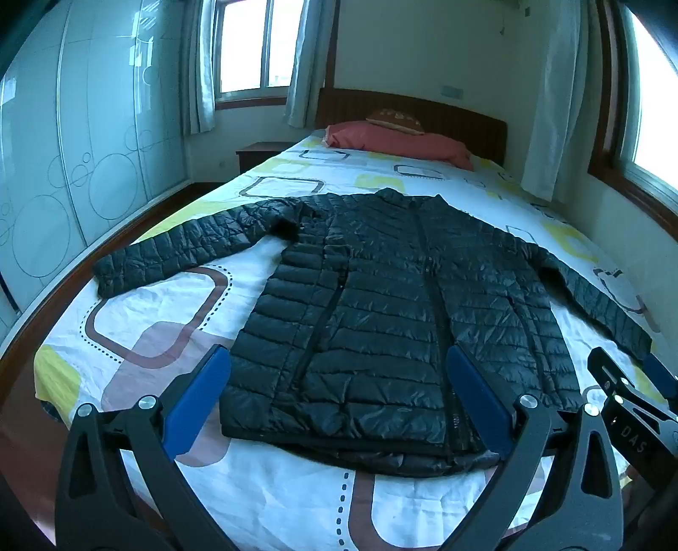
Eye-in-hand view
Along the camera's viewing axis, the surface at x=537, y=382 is 9.4 inches out.
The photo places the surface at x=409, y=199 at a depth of 26.0 inches.
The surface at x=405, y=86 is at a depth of 58.1 inches.
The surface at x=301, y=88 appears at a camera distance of 57.8 inches.
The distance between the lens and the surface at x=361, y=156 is 47.1 inches.
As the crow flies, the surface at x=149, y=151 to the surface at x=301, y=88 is 51.9 inches.
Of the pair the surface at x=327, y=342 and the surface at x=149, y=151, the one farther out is the surface at x=149, y=151.
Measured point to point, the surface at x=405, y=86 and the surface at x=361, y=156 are 35.4 inches apart.
